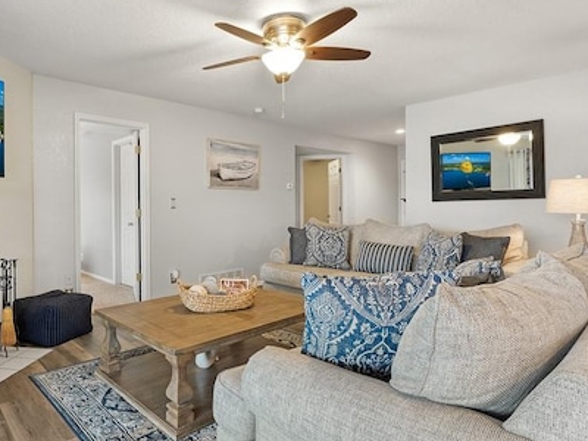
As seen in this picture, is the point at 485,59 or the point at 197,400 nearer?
the point at 197,400

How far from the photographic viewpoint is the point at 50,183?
3.44m

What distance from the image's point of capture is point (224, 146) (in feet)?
16.5

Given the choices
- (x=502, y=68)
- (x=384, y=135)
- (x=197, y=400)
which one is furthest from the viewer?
(x=384, y=135)

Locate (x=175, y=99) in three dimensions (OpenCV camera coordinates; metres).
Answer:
(-1.35, -1.37, 4.33)

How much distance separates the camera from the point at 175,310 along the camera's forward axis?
2379 mm

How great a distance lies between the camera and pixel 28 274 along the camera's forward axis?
3.23m

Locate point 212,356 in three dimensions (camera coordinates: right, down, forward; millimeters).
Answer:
(-535, 870, 2496)

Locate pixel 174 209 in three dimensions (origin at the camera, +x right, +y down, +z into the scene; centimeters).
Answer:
(-141, -13, 447)

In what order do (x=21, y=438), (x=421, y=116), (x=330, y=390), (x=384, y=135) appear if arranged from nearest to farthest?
(x=330, y=390) < (x=21, y=438) < (x=421, y=116) < (x=384, y=135)

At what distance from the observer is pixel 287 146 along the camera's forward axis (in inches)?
235

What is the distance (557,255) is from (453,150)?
9.73 ft

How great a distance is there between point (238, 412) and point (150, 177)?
11.3 ft

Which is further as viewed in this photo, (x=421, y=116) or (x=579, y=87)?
(x=421, y=116)

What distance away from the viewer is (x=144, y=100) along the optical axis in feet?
13.7

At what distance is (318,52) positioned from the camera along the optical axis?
2632 millimetres

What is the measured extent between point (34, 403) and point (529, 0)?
3.69 meters

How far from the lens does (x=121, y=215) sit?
5315mm

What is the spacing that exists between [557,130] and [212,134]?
3.51 metres

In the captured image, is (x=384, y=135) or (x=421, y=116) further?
(x=384, y=135)

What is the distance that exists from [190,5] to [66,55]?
1320mm

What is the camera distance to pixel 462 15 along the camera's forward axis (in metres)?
2.76

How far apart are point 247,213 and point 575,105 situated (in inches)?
139
